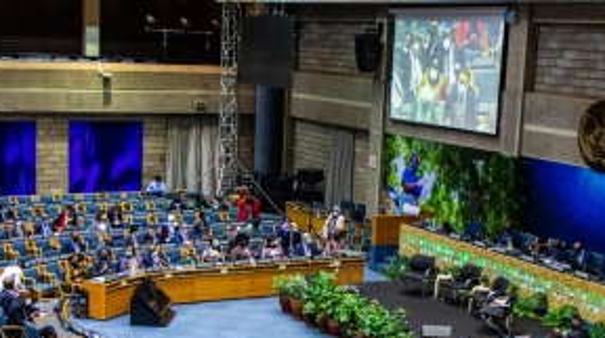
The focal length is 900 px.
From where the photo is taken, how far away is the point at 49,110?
28.9 m

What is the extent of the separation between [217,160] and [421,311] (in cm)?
1323

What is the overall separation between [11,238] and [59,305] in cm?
652

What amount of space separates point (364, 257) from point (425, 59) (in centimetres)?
570

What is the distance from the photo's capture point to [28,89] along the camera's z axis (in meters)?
28.4

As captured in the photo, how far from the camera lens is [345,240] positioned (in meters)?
23.4

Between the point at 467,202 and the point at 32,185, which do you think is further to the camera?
the point at 32,185

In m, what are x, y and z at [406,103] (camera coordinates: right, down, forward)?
(2.86, -1.78, 24.68)

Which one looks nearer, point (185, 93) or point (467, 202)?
point (467, 202)

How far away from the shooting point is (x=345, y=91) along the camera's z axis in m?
27.5

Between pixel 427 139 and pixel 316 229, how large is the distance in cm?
441

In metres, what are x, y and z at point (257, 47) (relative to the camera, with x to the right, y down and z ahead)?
(-1.33, -3.63, 26.98)

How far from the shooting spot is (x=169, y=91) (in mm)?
30585

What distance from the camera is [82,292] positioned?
1855cm

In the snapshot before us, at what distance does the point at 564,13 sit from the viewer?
20.1 m

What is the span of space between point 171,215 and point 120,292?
6.02m

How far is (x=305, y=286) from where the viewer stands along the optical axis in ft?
60.7

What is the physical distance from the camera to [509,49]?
2144cm

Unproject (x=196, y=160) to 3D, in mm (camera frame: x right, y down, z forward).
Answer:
(-3712, -290, 31797)

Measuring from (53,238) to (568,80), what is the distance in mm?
12432
